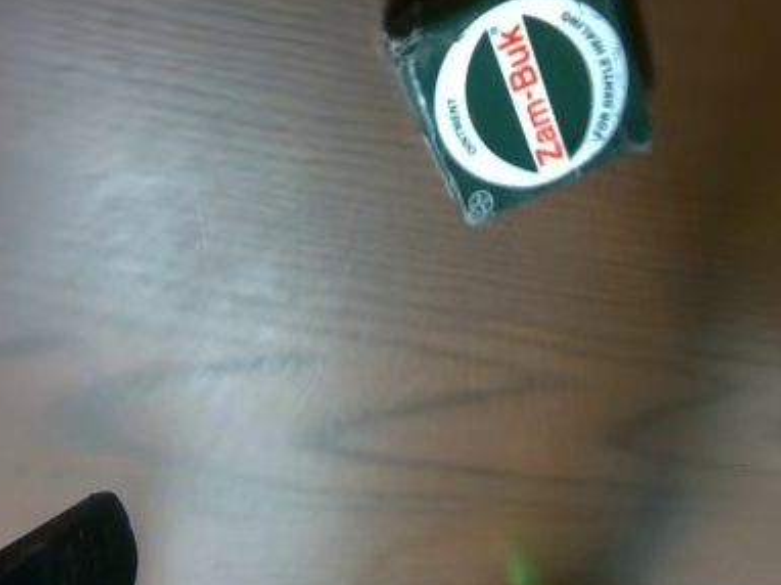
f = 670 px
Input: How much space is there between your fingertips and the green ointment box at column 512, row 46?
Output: 13.2 cm.
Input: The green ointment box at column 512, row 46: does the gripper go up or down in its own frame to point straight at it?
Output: Up.
